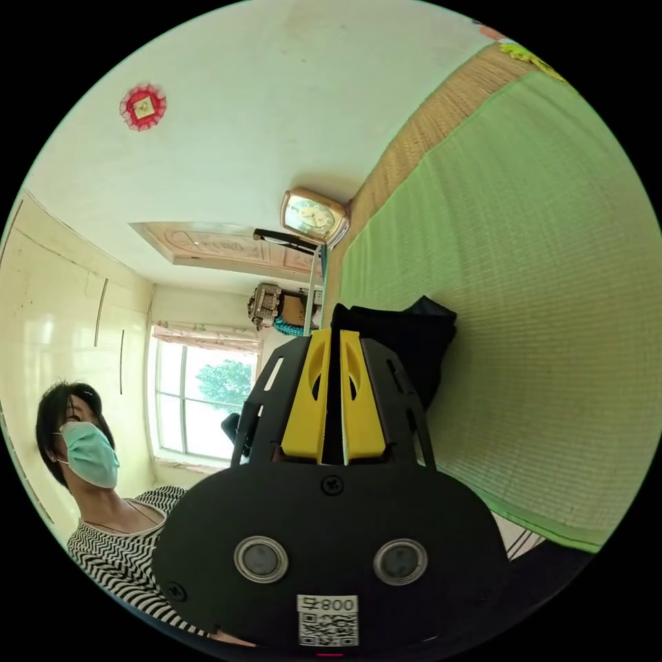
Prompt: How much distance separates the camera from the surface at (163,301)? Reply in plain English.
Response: It's about 2.54 m away.

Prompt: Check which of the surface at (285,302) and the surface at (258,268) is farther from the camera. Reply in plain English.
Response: The surface at (285,302) is farther.

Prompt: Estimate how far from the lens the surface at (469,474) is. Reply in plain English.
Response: I'd estimate 0.19 m.

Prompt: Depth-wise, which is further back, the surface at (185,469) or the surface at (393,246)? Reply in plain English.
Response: The surface at (185,469) is farther.

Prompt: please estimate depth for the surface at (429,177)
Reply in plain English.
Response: Roughly 0.33 m from the viewpoint.

